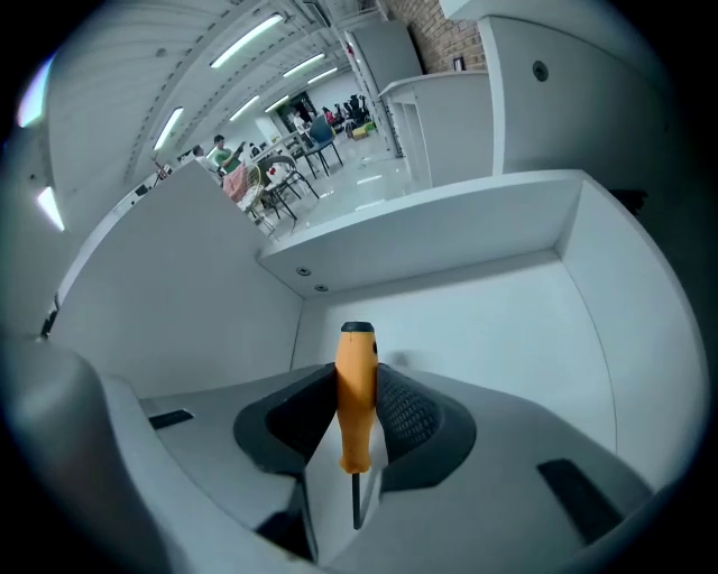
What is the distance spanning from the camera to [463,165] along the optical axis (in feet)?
1.69

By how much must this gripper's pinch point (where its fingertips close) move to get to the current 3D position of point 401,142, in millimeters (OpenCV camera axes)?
(349, -1169, 993)

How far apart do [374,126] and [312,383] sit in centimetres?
470.8

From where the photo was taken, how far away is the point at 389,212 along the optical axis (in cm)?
10.3

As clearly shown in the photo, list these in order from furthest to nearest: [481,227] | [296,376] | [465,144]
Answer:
[465,144]
[481,227]
[296,376]

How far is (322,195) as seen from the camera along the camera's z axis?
1.84 meters

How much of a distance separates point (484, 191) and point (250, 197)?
1.80 m

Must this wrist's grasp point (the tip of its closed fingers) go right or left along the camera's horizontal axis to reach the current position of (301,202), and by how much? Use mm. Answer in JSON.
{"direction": "left", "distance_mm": 723}

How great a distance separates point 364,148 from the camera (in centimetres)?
242.5

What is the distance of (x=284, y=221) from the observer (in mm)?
1874

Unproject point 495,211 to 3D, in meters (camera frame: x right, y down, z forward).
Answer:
(0.093, -0.048, 0.091)

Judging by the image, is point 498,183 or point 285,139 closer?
point 498,183

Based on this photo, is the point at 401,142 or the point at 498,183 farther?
the point at 401,142

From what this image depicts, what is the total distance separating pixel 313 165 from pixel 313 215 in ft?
6.14

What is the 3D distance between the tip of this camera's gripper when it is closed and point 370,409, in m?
0.04

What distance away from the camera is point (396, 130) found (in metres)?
1.07

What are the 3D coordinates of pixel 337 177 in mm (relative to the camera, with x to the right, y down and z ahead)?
(-276, -1380, 2002)

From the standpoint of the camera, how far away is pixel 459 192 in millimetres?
88

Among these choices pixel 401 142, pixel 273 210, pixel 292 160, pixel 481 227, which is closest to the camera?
pixel 481 227

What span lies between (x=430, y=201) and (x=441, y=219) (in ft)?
0.05

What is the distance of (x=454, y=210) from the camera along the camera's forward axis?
0.10 m

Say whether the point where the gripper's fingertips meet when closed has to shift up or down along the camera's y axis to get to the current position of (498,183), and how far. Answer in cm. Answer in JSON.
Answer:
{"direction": "up", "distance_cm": 11.6}

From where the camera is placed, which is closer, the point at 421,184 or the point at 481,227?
the point at 481,227

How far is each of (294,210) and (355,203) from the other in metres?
0.93

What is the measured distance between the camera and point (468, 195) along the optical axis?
0.09 metres

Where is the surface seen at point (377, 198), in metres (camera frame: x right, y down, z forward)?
(0.164, -0.710, 1.341)

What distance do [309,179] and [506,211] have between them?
2.96 metres
